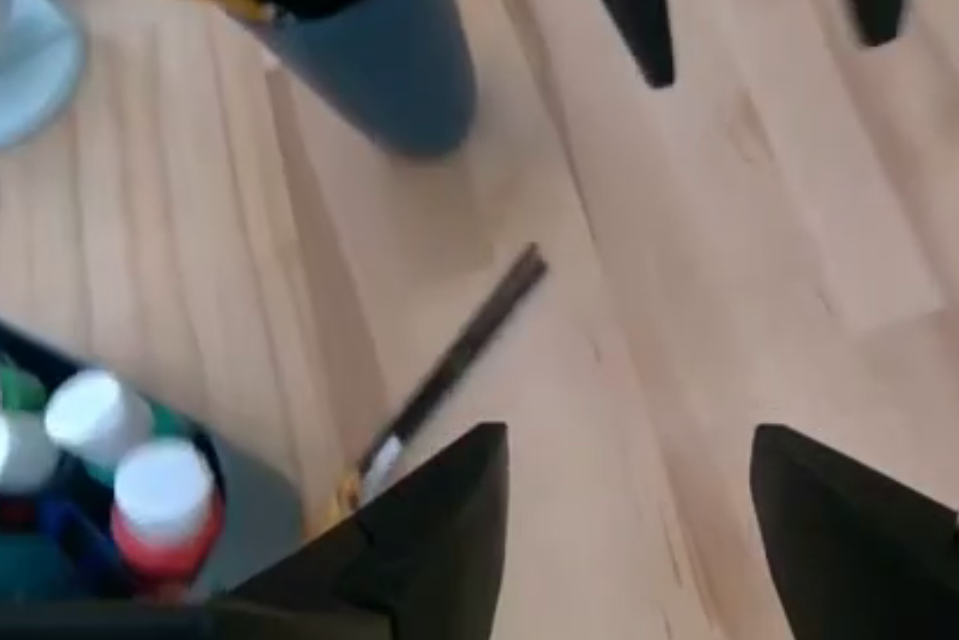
Operator: Relative move from jaws to the slate-blue cup in inches? Tell me briefly.
Robot: It's 3.2 inches to the left, 2.2 inches up and 8.2 inches forward.
